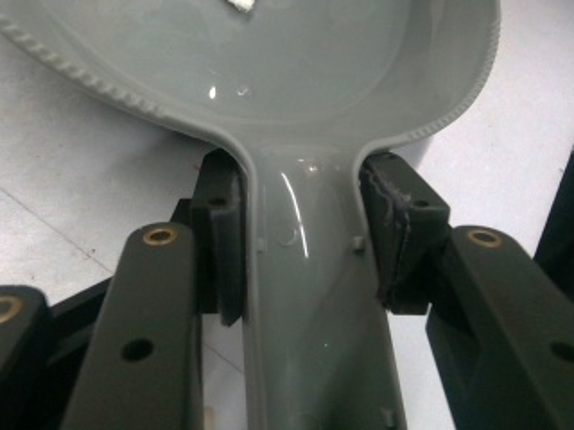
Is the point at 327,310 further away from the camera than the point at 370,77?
No

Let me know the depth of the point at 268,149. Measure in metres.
The depth is 0.098m.

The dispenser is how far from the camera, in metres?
This photo doesn't show any dispenser.

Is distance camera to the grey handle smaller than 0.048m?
No

